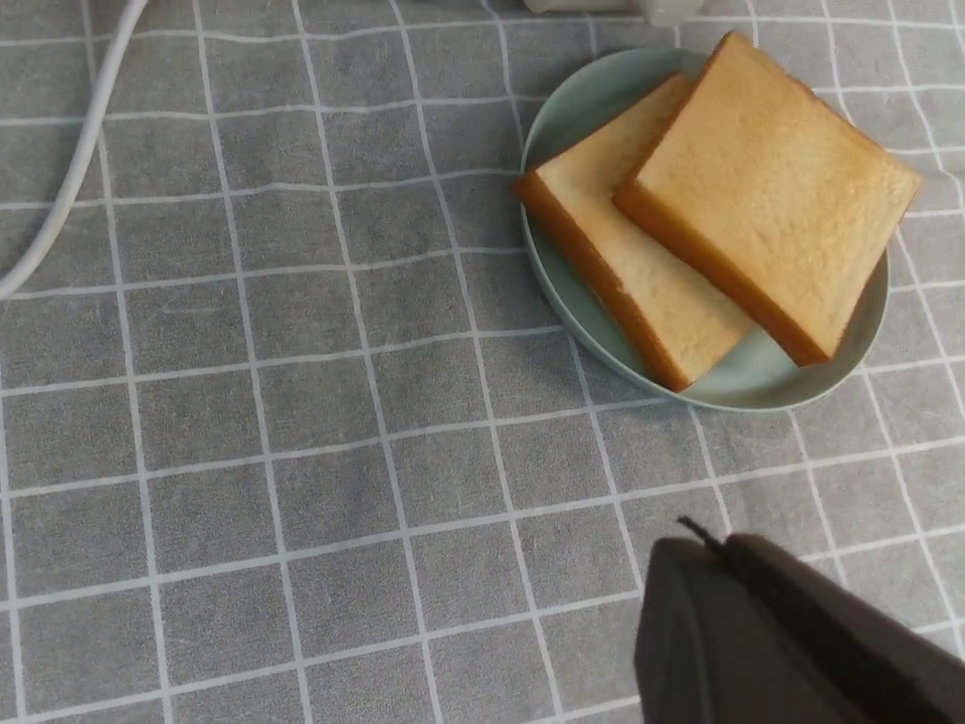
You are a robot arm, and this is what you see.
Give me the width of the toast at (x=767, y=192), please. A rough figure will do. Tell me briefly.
About 11 cm.
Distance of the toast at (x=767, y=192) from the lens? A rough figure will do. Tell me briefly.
39 cm or so.
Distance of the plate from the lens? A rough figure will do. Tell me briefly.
42 cm.
